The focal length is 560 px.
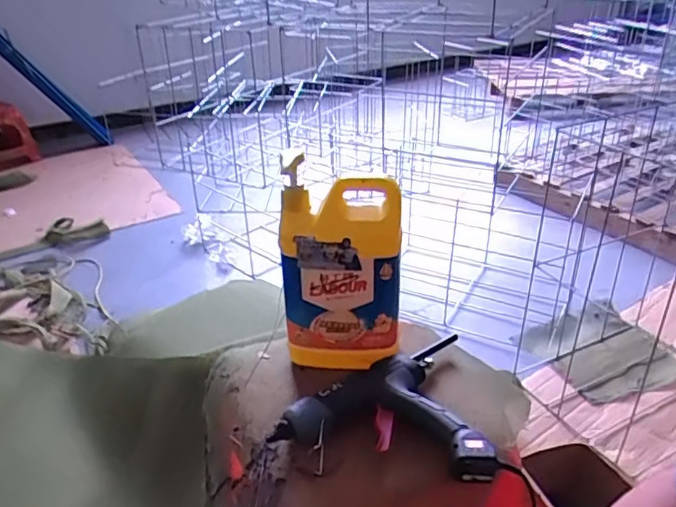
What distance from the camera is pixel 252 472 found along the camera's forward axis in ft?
1.943

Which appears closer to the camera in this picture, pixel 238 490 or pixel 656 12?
pixel 238 490

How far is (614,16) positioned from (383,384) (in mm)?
2120

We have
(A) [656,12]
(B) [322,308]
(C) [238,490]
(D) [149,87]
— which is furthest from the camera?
(D) [149,87]

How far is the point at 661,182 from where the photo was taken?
85.33 inches

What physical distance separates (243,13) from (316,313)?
4.217 ft

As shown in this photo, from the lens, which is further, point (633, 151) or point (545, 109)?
point (545, 109)

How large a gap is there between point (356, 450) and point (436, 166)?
4.063 feet

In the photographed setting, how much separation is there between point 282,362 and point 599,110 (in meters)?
2.234

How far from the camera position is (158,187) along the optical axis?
8.180ft

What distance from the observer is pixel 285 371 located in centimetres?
71.8

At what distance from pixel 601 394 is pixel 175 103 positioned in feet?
7.682

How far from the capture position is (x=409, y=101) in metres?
2.297

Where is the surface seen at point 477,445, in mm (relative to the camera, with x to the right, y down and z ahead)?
(141, 193, 566)

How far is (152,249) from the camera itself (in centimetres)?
201.8

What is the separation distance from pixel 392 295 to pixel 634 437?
0.707 metres

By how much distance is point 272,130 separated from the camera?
1988mm

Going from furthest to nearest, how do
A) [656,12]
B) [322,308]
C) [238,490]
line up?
[656,12] > [322,308] > [238,490]

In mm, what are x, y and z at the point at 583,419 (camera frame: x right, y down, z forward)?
(491, 333, 1128)

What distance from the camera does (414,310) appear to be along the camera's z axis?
1712 mm

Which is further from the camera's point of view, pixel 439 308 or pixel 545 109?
pixel 545 109

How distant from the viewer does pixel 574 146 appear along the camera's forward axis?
2.397 meters

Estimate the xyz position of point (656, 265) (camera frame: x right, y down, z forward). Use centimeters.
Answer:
(90.8, 3.4, 160.4)
